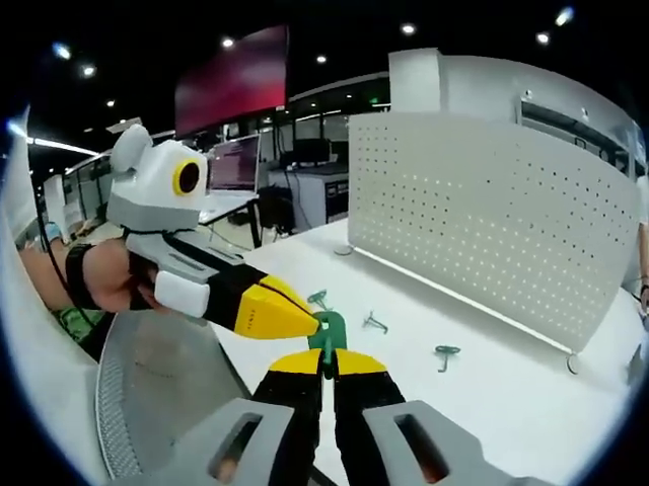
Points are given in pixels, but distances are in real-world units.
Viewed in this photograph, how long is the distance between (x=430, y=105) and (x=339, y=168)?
1.465 m

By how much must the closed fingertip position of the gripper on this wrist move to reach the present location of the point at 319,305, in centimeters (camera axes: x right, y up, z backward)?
(-2.7, -5.0, -27.9)

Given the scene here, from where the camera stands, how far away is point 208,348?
0.295 metres

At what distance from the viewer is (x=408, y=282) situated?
465 mm

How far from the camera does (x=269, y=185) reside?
282.1cm

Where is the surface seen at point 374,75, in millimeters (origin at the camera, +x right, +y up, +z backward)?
(812, 3050, -2724)

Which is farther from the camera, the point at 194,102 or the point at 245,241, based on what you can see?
the point at 245,241

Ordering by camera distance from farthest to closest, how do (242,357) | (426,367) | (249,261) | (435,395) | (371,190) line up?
(249,261)
(371,190)
(242,357)
(426,367)
(435,395)

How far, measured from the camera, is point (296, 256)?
1.915 ft

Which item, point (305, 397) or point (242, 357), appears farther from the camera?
point (242, 357)

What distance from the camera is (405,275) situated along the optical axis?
0.492 m

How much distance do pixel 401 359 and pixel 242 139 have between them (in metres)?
0.882

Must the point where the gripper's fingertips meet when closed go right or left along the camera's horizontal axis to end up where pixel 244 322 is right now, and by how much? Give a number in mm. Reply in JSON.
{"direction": "left", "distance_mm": 50}

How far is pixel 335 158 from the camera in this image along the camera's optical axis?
3774 mm

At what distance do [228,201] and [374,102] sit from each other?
3.538 metres

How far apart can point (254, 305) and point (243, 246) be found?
247.6 centimetres

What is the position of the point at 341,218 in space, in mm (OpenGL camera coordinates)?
(158, 387, -2516)

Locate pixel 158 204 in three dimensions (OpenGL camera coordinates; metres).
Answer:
(-0.109, 0.030, -0.104)

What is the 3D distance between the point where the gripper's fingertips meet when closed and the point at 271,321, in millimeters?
54

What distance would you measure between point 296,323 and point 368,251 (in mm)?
490

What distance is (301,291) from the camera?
1.473 feet

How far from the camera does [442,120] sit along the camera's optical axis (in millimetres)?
307

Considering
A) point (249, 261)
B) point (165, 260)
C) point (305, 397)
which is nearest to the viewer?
point (305, 397)

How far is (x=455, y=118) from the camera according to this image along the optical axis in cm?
28.5

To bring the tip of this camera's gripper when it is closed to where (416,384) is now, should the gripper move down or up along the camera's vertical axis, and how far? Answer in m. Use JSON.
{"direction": "down", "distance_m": 0.135}

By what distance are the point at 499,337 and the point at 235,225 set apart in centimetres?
327.8

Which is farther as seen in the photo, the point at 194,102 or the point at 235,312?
the point at 194,102
